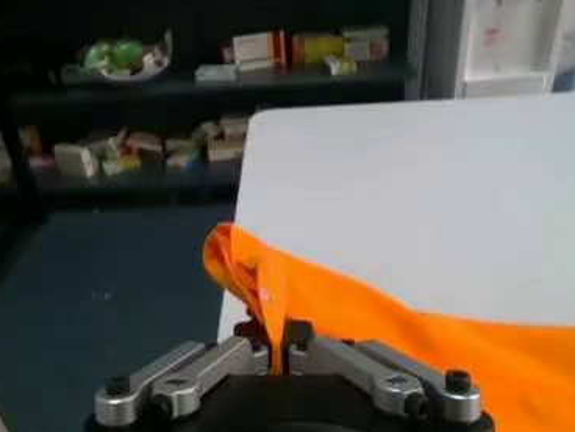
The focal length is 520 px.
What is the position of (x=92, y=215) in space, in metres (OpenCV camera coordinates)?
(-0.754, -0.003, 1.931)

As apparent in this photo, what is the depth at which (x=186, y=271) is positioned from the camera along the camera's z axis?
1637mm

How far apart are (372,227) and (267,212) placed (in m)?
0.092

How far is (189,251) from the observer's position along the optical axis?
171.9 centimetres

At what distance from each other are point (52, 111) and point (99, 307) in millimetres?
885

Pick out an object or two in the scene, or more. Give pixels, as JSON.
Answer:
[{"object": "orange cloth", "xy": [491, 381]}]

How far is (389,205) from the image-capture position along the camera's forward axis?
1.482 ft

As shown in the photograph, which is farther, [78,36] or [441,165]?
[78,36]

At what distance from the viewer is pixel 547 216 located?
42.6 cm

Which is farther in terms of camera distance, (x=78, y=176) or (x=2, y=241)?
(x=78, y=176)

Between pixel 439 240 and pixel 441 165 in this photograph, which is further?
pixel 441 165

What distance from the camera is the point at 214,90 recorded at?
1634mm

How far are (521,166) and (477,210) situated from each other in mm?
89

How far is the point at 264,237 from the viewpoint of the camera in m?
0.426

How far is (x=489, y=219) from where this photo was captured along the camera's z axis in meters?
0.427

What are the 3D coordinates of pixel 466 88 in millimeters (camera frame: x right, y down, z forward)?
(529, -379, 1561)

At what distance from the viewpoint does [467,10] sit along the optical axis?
1.435 m

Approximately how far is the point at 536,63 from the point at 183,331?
1.292 m
